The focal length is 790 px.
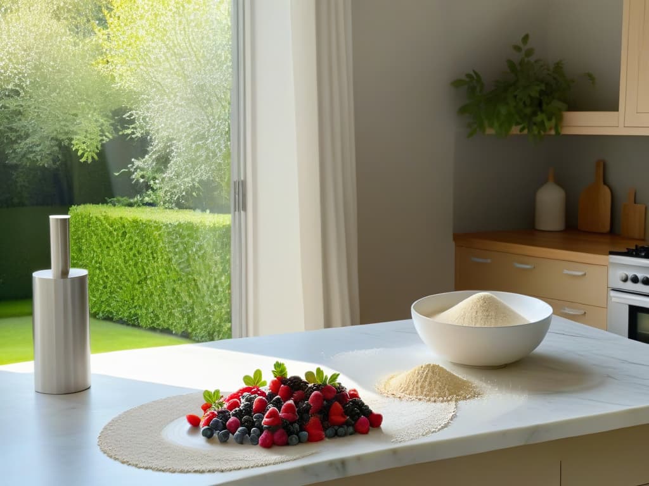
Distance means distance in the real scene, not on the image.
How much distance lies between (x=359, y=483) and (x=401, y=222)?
2.98m

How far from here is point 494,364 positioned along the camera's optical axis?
70.8 inches

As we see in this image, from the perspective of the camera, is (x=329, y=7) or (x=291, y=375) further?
(x=329, y=7)

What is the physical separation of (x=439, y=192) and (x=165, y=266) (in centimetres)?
159

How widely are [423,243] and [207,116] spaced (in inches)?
55.1

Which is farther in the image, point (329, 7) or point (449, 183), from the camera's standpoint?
point (449, 183)

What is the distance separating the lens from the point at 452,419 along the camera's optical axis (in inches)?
60.2

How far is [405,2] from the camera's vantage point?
4184 millimetres

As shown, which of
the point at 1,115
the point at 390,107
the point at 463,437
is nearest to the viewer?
the point at 463,437

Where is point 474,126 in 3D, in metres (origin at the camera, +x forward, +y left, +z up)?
(4.45, -0.84, 0.66)

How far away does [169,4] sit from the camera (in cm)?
376

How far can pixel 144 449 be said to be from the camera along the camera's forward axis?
1.38m

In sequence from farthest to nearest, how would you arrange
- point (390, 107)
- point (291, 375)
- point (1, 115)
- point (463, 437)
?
point (390, 107)
point (1, 115)
point (291, 375)
point (463, 437)

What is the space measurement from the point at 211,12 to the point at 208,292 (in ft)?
4.51

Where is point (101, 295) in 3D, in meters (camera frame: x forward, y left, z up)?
(3.73, 1.05, -0.25)

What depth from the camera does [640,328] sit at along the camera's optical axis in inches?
144

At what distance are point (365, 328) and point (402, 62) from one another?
91.9 inches

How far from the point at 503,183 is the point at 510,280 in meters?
0.73

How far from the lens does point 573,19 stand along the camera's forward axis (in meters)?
4.61

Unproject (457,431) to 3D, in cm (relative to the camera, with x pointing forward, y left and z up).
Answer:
(146, -25, -35)

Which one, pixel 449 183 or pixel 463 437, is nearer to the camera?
pixel 463 437

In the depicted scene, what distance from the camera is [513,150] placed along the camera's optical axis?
4.70 metres

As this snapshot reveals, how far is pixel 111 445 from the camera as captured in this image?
1395 millimetres
